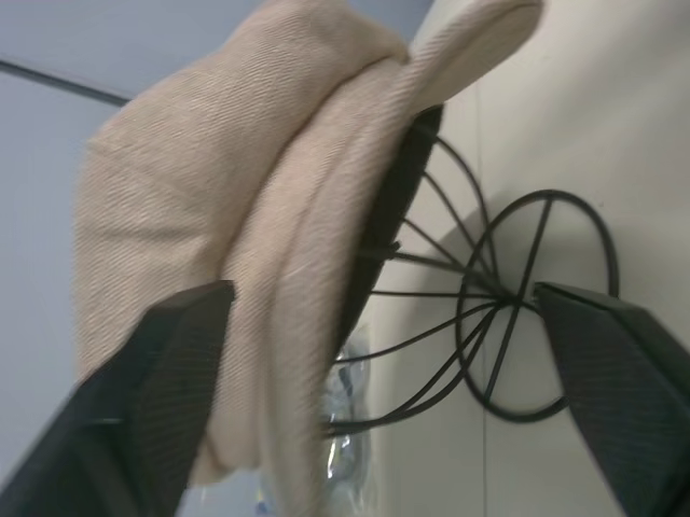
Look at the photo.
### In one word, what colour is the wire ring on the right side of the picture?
Black

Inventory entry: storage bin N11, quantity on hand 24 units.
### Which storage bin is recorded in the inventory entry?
Bin N11

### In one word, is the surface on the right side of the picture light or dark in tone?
Light

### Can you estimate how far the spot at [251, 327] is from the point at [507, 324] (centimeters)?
18.8 cm

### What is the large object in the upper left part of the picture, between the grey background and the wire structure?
Beige fabric item

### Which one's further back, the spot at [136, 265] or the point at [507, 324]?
the point at [507, 324]

